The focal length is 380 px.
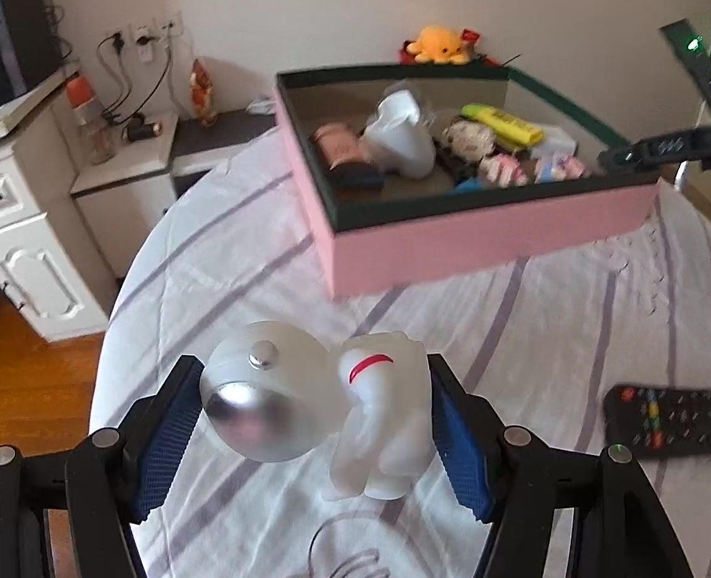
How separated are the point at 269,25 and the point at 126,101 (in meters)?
0.538

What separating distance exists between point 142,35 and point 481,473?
1.306 m

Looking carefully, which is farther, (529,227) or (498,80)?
(498,80)

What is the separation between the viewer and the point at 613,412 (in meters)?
0.155

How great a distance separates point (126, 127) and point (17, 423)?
0.992 meters

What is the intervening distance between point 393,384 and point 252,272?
146 millimetres

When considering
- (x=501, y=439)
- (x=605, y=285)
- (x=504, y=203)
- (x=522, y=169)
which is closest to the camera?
(x=501, y=439)

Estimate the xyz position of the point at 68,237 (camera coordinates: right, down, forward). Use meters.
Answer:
(-0.742, -0.125, 0.778)

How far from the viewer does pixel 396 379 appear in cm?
9.7

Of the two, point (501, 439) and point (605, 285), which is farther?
point (605, 285)

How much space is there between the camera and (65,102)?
71.6 cm

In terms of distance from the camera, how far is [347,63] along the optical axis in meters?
1.158

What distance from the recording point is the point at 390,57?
1181 mm

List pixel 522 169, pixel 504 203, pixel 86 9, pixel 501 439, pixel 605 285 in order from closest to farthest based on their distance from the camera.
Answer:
pixel 501 439, pixel 504 203, pixel 605 285, pixel 522 169, pixel 86 9

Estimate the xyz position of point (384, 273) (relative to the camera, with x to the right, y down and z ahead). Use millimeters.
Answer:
(16, -8, 207)

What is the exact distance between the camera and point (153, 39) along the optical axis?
2.864 feet

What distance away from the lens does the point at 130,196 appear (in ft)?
2.866

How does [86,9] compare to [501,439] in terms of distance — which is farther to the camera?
[86,9]

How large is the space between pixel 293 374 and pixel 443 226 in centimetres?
12.8

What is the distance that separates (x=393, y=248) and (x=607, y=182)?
6.61 inches

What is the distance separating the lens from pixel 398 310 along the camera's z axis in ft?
0.675

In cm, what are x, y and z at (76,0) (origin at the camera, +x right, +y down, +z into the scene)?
(-82.6, -88.0, 66.8)

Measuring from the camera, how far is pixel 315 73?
1.068 feet
